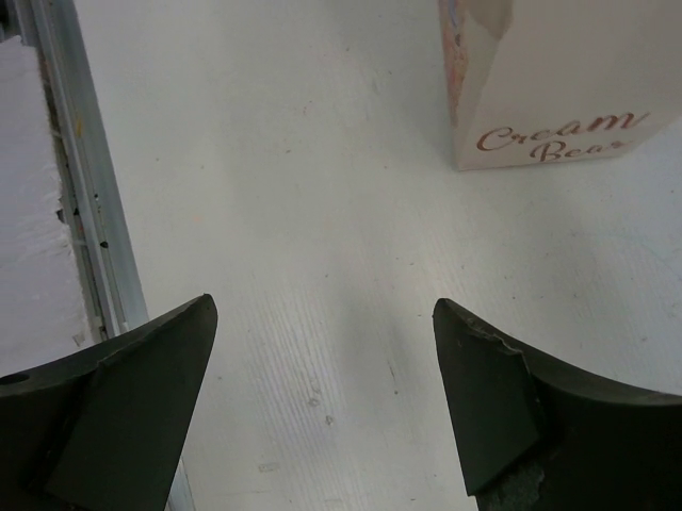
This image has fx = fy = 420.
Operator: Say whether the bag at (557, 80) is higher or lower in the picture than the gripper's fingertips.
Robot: Higher.
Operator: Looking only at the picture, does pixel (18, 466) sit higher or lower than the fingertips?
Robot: Lower.
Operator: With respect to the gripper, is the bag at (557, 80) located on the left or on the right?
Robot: Right.
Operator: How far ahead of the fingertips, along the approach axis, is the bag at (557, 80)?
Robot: Approximately 0.093 m.
